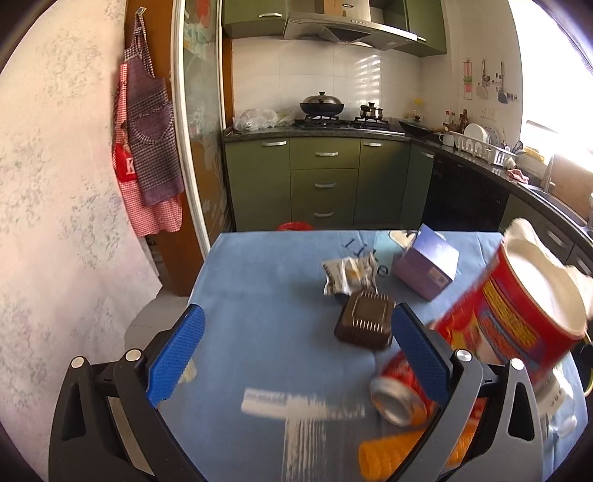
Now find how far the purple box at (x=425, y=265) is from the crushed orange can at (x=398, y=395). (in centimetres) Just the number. 18.3
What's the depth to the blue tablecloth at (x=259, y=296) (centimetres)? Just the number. 29.8
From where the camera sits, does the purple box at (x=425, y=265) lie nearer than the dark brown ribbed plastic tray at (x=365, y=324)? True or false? False.
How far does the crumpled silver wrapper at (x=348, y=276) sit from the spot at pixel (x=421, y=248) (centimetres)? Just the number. 10.6
